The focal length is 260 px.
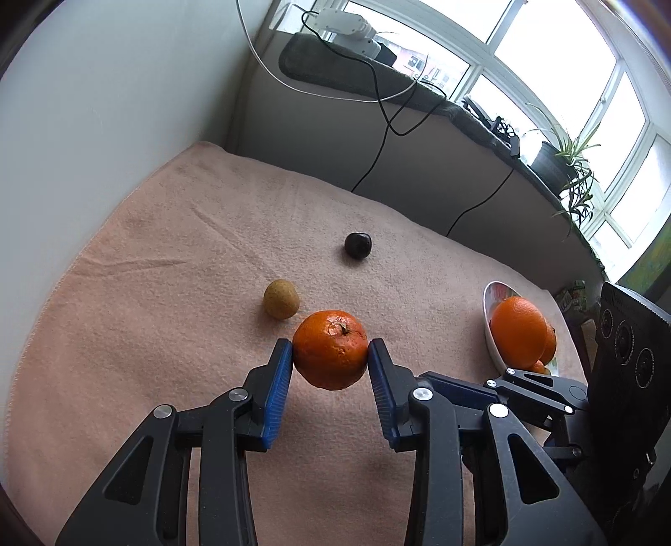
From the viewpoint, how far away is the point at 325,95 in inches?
13.82

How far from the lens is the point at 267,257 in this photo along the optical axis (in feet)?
0.692

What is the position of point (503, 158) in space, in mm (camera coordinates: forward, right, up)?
(401, 354, 249)

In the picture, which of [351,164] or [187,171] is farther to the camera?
[351,164]

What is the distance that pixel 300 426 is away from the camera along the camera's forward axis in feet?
0.441

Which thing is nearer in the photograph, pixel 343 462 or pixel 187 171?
pixel 343 462

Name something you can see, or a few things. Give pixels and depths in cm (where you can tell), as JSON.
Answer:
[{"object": "potted plant", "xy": [562, 164]}, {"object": "white bowl", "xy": [498, 292], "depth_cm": 29.4}, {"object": "pink towel", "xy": [168, 269], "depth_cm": 16.3}, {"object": "small brownish-yellow fruit", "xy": [281, 298], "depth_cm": 16.8}, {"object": "tangerine", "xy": [330, 349], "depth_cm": 11.3}]

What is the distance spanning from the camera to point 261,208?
24.8cm

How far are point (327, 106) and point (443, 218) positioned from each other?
32.7 centimetres

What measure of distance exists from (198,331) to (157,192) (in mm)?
154

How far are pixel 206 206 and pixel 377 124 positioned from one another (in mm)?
322

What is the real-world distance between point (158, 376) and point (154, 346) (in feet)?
0.065

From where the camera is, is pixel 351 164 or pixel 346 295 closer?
pixel 346 295

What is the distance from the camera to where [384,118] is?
370mm

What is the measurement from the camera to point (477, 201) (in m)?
0.474

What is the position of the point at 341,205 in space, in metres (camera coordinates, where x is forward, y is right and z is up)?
(0.307, 0.013, 0.091)

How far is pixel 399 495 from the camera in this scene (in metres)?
0.119

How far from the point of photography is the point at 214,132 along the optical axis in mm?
334
